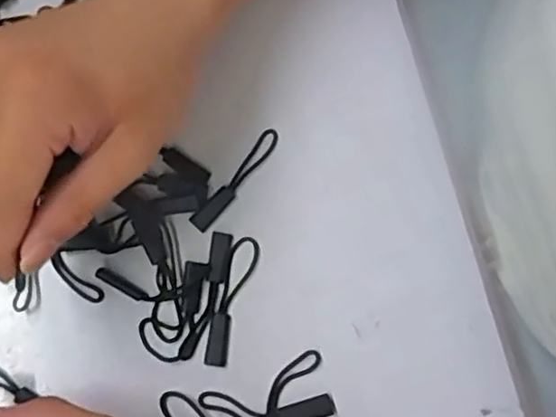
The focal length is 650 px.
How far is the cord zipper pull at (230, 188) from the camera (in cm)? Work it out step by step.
Opposite edges: (277, 132), (195, 227)
Physical span ≈ 6.0 cm
Span in pixels = √((277 - 195)² + (227 - 132)²) = 125 px
Distance = focal length · physical span / span in pixels = 650 · 6.0 / 125 = 31.2 cm
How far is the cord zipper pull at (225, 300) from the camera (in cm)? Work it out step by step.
Opposite edges: (243, 238), (204, 364)
Physical span ≈ 6.1 cm
Span in pixels = √((243 - 204)² + (364 - 238)²) = 132 px
Distance = focal length · physical span / span in pixels = 650 · 6.1 / 132 = 30.0 cm
